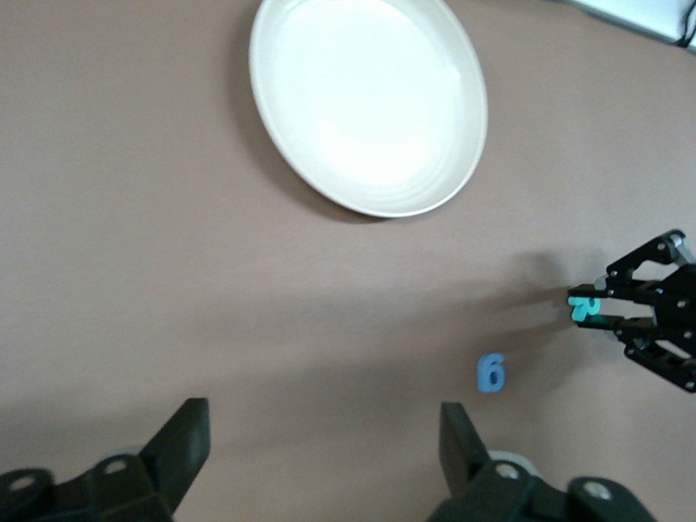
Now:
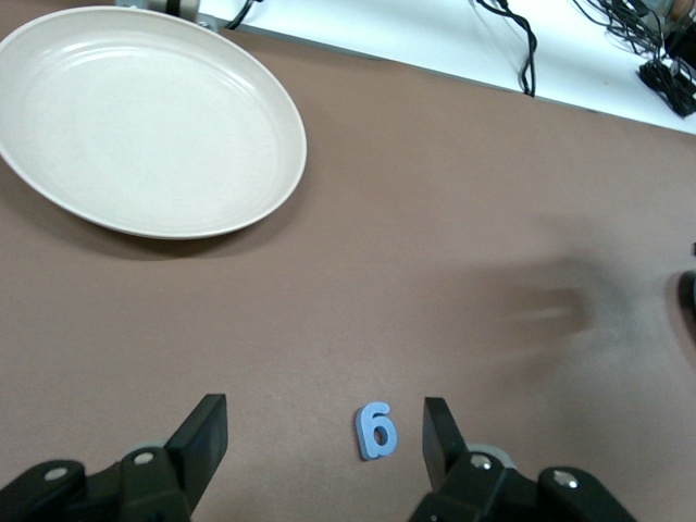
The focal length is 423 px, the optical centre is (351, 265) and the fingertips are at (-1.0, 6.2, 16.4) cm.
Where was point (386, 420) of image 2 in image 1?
[499, 367]
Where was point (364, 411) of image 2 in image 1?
[486, 359]
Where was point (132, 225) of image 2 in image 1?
[343, 195]
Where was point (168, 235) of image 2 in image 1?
[369, 212]
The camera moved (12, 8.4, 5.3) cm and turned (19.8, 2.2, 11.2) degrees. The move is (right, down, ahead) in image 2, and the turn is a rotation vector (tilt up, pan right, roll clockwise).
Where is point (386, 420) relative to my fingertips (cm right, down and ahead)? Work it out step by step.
In image 1: (499, 367)
Lens distortion: small
Without the rotation = (499, 367) rotated by (-19.8, -2.2, -11.2) degrees = (536, 503)
Disparity in x = 536 - 386 = 150 px
Pixels from centre = 536 - 351 = 185 px
Depth = (focal length × move right - pixels from centre × move ahead) / disparity = (423 × 12 - 185 × 5.3) / 150 = (5076 - 980.5) / 150 = 4095.5 / 150 = 27.3 cm
Right of the camera = (x - centre x) × depth / focal length = (386 - 351) × 27.3 / 423 = 2.3 cm
Down from the camera = (y - centre y) × depth / focal length = (420 - 265) × 27.3 / 423 = 10.0 cm
From the fingertips = (right, down, depth) - fingertips = (2.3, 10.0, 27.3) - (-1.0, 6.2, 16.4) = (3.3, 3.8, 10.9) cm
Between the fingers? no
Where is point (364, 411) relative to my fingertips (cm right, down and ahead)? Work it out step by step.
In image 1: (486, 359)
Lens distortion: small
Without the rotation = (486, 359) rotated by (-19.8, -2.2, -11.2) degrees = (519, 496)
Disparity in x = 519 - 364 = 155 px
Pixels from centre = 519 - 351 = 168 px
Depth = (focal length × move right - pixels from centre × move ahead) / disparity = (423 × 12 - 168 × 5.3) / 155 = (5076 - 890.4) / 155 = 4185.6 / 155 = 27.0 cm
Right of the camera = (x - centre x) × depth / focal length = (364 - 351) × 27.0 / 423 = 0.8 cm
Down from the camera = (y - centre y) × depth / focal length = (411 - 265) × 27.0 / 423 = 9.3 cm
From the fingertips = (right, down, depth) - fingertips = (0.8, 9.3, 27.0) - (-1.0, 6.2, 16.4) = (1.8, 3.1, 10.6) cm
Between the fingers? no
